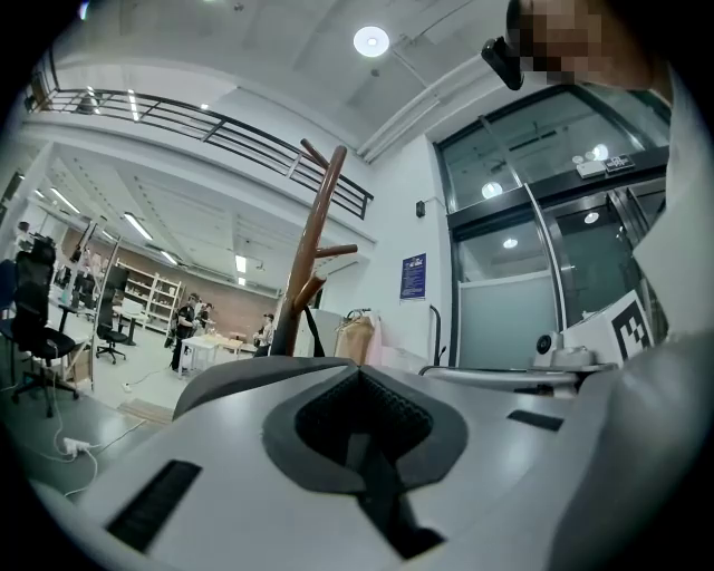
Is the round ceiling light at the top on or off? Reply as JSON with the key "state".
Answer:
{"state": "on"}
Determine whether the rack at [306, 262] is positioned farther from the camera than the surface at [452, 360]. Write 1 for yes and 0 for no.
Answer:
0
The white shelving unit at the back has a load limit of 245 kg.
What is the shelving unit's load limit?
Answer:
The shelving unit's load limit is 245 kg.
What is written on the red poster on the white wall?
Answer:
The poster is blue, not red; its text is too small to read.
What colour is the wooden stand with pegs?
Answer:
Reddish brown.
